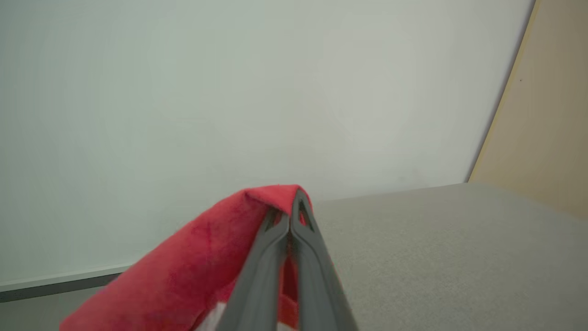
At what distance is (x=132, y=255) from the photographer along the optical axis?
65.9cm

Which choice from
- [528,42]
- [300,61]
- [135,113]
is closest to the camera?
[135,113]

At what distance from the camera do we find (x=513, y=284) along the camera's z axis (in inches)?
12.02

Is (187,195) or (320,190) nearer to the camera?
(187,195)

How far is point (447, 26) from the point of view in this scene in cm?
71.5

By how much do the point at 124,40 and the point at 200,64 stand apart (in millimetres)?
159

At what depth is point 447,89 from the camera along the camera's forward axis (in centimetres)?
82.5

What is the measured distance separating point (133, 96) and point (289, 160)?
434 mm

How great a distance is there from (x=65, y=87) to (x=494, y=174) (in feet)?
4.59

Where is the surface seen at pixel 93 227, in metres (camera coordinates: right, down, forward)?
(-0.537, 0.120, 0.589)

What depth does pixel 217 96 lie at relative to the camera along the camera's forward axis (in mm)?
578

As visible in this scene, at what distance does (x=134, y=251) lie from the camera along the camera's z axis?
656 millimetres

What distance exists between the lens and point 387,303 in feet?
0.92

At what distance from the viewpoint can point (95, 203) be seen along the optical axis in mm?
569

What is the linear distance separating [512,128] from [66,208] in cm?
146.4

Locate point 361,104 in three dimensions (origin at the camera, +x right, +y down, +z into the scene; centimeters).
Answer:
(22.8, -25.8, 72.8)

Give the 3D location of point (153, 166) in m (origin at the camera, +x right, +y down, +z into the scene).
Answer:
(-0.365, -0.044, 0.588)

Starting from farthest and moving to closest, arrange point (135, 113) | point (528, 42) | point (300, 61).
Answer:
point (528, 42), point (300, 61), point (135, 113)

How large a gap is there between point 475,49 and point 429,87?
238mm

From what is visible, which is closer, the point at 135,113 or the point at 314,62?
the point at 135,113

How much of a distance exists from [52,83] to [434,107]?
1.13 m

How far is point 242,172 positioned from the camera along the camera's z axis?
681 mm

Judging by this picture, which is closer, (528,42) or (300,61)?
(300,61)
